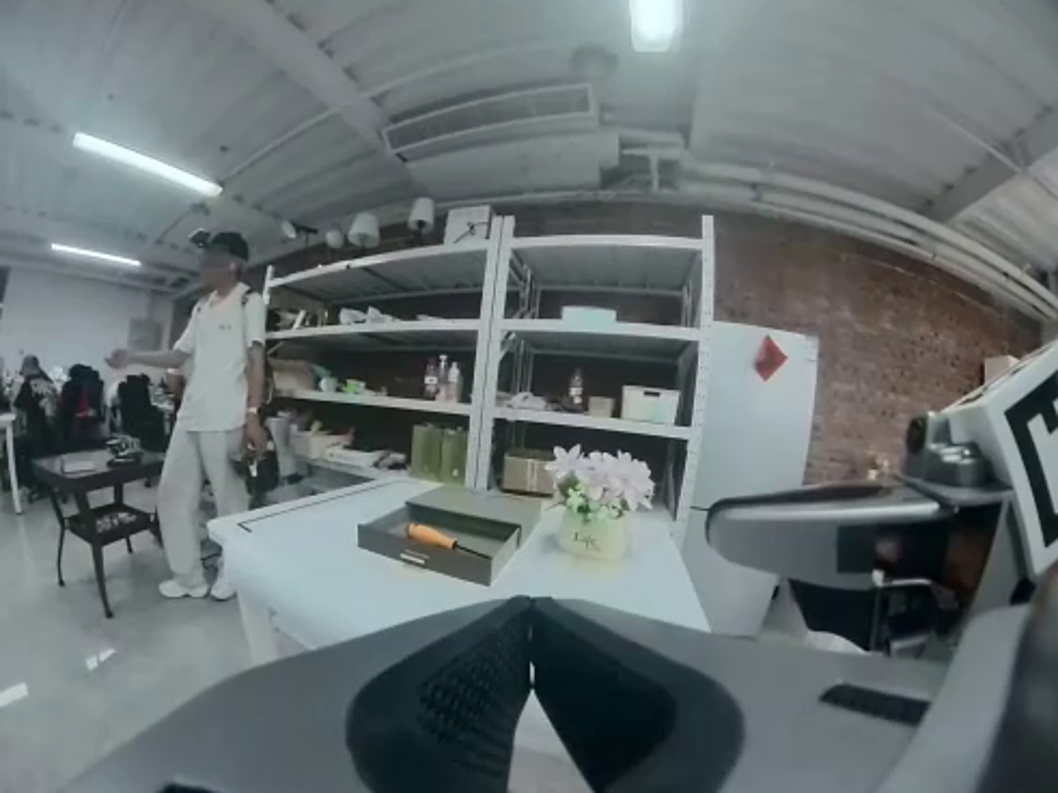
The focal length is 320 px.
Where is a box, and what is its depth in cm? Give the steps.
Pixel: (641, 404)
Endpoints: (621, 402), (677, 408)
Apparent size = √((677 − 621)² + (408 − 402)²) = 56 px
True size ≈ 24.4 cm
Distance from the camera = focal length × true size / apparent size = 320 × 24.4 / 56 = 139.4 cm
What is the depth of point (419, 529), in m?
0.531
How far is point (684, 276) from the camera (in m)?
1.589
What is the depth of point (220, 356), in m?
1.105
